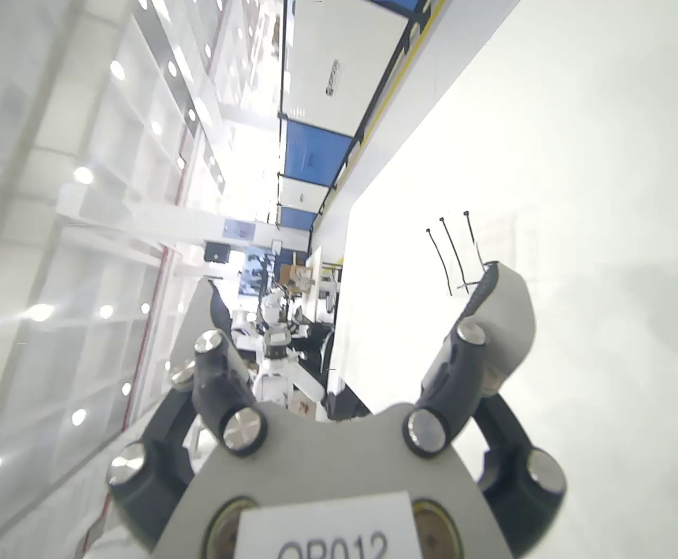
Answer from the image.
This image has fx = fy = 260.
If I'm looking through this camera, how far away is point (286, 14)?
189 cm

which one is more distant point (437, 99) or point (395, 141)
point (395, 141)

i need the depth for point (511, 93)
28 cm

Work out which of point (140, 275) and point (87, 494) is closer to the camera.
point (87, 494)

